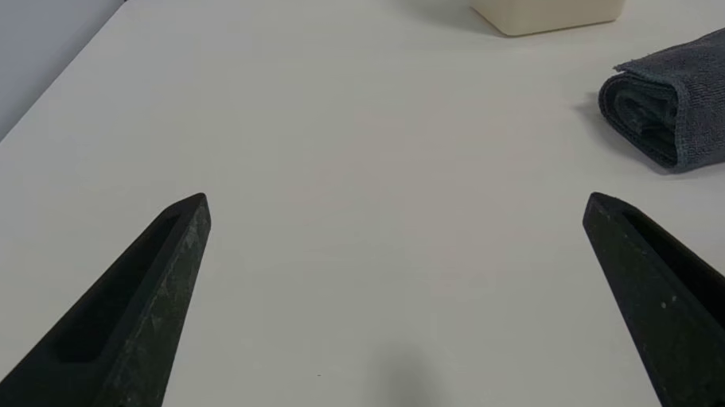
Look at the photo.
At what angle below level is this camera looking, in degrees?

Roughly 40 deg

